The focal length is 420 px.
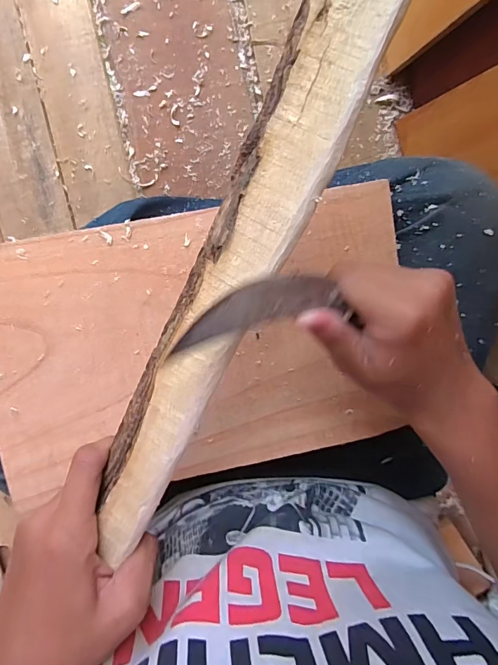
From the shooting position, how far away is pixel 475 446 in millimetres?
272

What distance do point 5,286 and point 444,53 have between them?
48.3cm

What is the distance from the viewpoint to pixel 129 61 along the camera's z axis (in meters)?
0.469

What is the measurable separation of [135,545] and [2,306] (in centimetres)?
18.6

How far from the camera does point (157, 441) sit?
0.238 m

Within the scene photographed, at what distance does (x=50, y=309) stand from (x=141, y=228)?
0.091 m

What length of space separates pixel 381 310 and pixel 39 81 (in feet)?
1.634

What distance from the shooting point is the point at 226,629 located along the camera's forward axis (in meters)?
0.276

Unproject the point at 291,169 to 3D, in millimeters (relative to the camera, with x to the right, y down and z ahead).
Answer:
(19, -75, 187)

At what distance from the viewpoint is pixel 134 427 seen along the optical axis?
243 mm

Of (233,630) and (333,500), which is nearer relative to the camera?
(233,630)

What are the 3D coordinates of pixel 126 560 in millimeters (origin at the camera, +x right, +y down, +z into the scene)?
(-73, 130, 265)

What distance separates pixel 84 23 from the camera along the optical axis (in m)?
0.449

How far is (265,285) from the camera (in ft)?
0.655

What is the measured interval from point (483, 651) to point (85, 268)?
325 mm

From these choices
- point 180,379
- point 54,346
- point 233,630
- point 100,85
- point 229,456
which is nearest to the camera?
point 180,379

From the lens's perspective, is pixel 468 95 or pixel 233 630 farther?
pixel 468 95

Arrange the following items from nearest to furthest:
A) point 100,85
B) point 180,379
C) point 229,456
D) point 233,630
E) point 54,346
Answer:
point 180,379, point 233,630, point 54,346, point 229,456, point 100,85

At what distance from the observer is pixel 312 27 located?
0.171 metres

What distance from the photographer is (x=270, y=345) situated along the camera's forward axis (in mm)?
339

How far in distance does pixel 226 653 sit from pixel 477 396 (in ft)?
0.671

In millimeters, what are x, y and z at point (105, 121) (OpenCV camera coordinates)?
(-178, -260, 479)

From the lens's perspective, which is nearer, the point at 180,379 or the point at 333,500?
the point at 180,379
